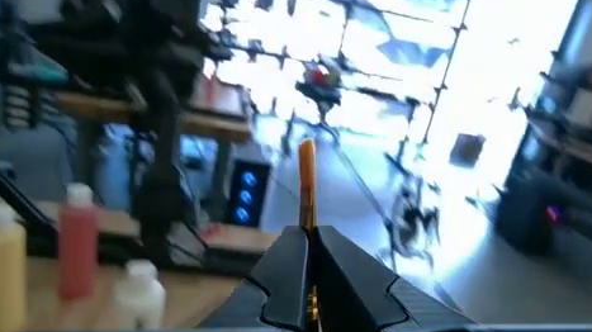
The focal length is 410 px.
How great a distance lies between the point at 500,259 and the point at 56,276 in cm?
305.2

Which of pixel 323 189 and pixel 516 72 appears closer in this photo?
pixel 323 189

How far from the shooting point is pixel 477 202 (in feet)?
13.454

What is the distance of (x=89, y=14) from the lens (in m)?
0.406

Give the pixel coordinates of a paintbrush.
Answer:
(307, 186)

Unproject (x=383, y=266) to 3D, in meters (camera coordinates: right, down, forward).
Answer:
(0.017, 0.020, 0.080)

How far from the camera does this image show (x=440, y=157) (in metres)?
4.763

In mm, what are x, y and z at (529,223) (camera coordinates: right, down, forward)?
(1744, 433, 3125)

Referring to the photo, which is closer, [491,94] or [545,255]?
[545,255]

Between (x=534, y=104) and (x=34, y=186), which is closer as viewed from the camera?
(x=34, y=186)

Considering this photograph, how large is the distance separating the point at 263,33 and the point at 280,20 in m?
0.224

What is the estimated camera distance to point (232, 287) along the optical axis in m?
0.675

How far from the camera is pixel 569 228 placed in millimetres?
3151

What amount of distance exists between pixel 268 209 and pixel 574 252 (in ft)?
7.540

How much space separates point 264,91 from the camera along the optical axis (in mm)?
4499

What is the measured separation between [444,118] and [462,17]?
106.0cm

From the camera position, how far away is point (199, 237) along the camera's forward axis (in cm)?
71.7

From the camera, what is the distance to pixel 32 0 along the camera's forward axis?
330.1cm
